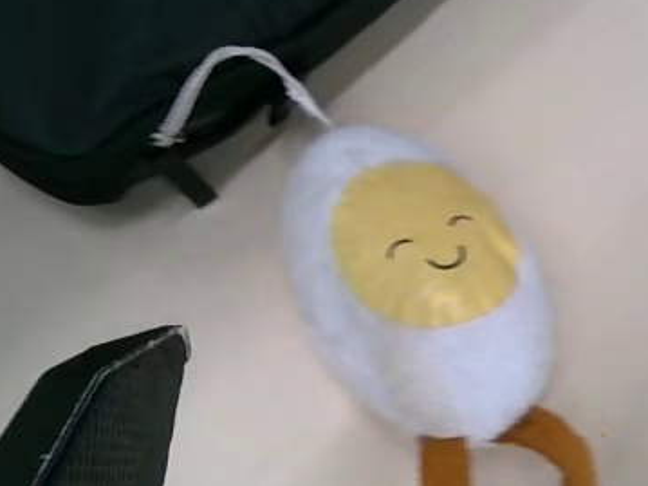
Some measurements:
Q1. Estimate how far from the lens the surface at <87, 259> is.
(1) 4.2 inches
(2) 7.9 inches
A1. (2)

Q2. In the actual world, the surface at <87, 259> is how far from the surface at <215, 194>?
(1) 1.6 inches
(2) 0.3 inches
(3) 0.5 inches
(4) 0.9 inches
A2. (1)

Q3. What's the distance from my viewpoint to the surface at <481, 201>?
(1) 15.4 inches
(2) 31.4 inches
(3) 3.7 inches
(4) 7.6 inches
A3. (4)

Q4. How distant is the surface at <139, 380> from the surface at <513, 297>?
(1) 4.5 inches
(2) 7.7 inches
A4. (1)

